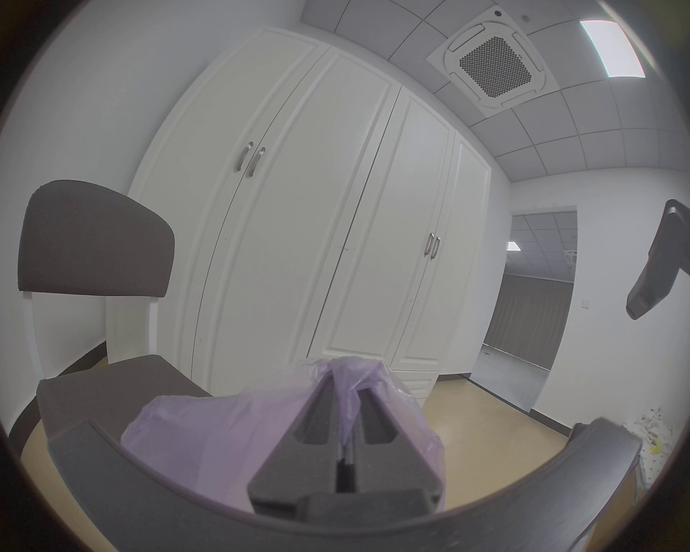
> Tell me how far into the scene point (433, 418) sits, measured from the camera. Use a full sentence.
Along the camera's viewing axis, point (433, 418) is 110.8 cm out.
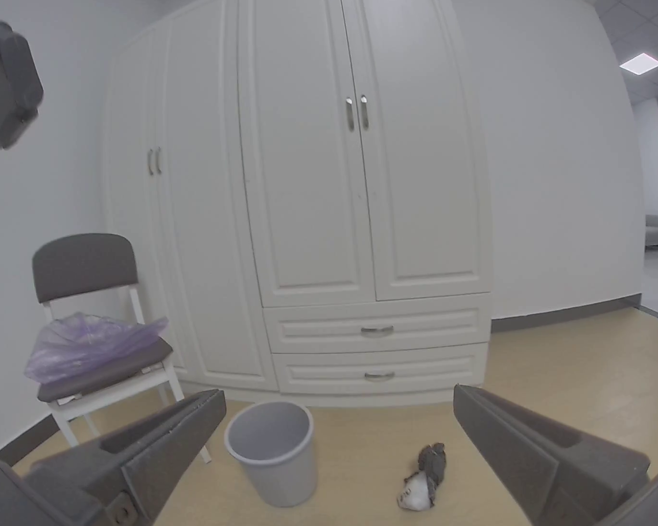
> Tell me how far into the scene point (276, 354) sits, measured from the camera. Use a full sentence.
Along the camera's viewing axis, point (276, 354) is 89.1 cm out.
